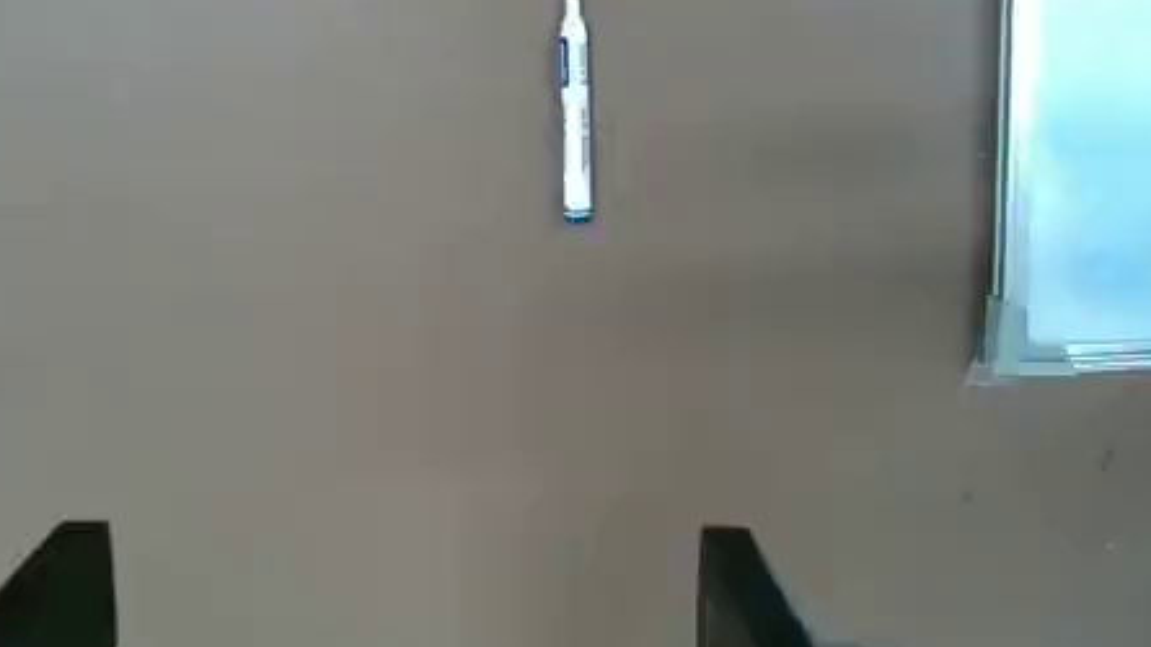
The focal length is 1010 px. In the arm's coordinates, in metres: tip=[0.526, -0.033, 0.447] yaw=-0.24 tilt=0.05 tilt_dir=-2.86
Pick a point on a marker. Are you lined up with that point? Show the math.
Marker: at (572, 27)
Spot straight below the gripper: (493, 190)
Offset right in the image ≈ 0.045 m
Offset up in the image ≈ 0.094 m
Image right, in the arm's axes = (cos(yaw), sin(yaw)) = (cos(-0.24), sin(-0.24)) = (0.971, -0.238)
Image up, in the arm's axes = (-sin(yaw), cos(yaw)) = (0.238, 0.971)
Move = offset right × image right + offset up × image up = 0.045 × (0.971, -0.238) + 0.094 × (0.238, 0.971) = (0.066, 0.081) m
Target = tip + move = (0.526, -0.033) + (0.066, 0.081) = (0.592, 0.048) m
Distance to move = √(0.066² + 0.081²) = 0.104 m
Lined up (within 0.02 m)? 0.104 ≥ 0.02, so no
